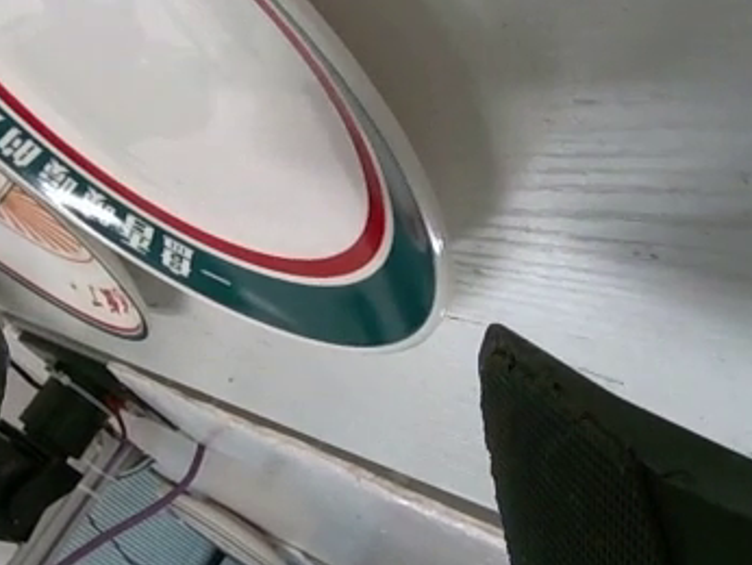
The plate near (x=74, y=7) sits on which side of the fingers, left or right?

Looks like left.

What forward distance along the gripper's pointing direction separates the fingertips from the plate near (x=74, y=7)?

85 millimeters from the fingertips.

